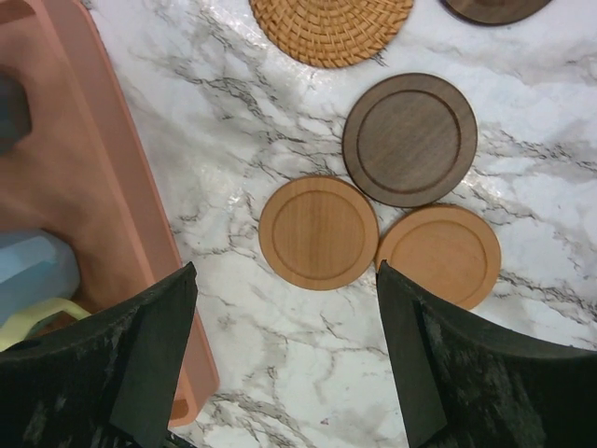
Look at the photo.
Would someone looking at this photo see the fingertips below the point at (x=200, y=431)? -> no
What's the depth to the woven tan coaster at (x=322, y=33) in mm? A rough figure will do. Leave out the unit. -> 237
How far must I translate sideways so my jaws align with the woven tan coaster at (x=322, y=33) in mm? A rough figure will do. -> right 21
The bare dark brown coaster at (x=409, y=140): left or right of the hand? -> right
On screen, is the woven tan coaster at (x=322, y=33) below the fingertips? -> no
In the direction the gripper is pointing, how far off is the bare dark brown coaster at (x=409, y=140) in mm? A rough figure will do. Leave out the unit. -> 123
